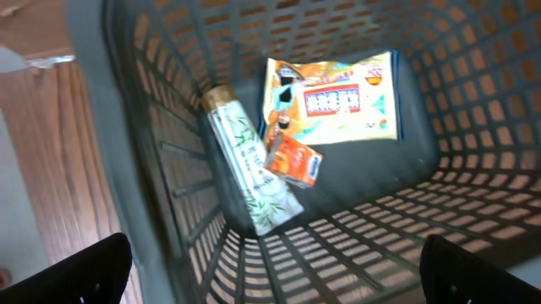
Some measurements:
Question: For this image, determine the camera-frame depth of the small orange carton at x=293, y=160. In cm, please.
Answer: 37.5 centimetres from the camera.

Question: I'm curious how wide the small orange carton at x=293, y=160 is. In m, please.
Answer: My estimate is 0.077 metres.

